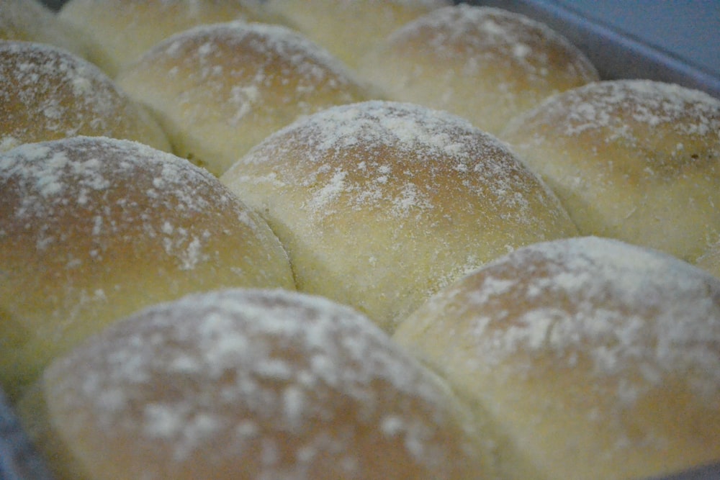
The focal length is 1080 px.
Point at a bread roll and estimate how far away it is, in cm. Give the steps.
Location: (393, 201)
Edge pixels: (220, 178), (569, 219)
Apparent size = √((569 − 220)² + (219 − 178)²) = 351 px
Physical size ≈ 7.5 cm
Distance from the camera = focal length × physical size / apparent size = 1080 × 7.5 / 351 = 23.1 cm
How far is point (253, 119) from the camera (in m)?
0.274
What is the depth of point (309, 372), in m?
0.171
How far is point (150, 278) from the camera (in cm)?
20.0
